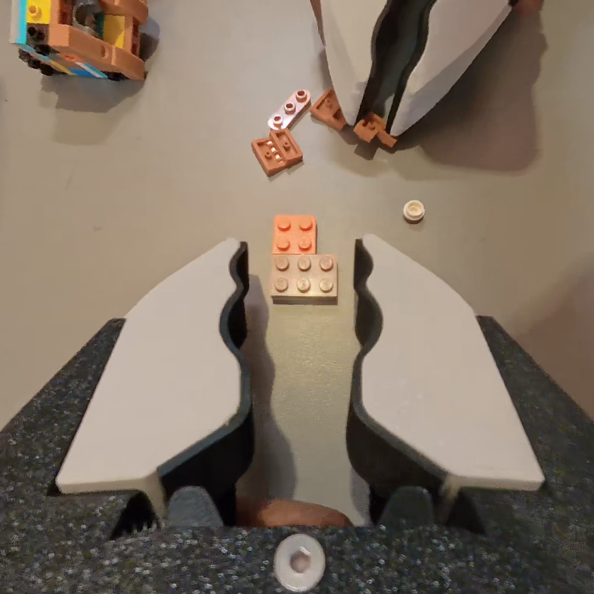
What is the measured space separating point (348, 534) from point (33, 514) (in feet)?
0.141

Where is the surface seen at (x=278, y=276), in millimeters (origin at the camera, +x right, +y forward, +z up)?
(-6, 156, 8)

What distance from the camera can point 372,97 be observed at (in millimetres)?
181

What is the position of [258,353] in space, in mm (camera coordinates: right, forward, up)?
(-13, 154, -20)

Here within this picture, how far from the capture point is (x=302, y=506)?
4.99 inches

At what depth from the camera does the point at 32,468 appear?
0.066m

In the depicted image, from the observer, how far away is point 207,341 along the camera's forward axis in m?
0.088

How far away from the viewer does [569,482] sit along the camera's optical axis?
2.47 inches

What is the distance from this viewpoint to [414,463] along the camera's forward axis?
67mm

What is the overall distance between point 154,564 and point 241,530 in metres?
0.010

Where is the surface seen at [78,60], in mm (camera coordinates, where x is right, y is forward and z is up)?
(-91, 174, 100)

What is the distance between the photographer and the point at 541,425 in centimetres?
7.1

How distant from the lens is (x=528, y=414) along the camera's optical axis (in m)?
0.072

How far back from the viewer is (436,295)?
0.099 meters
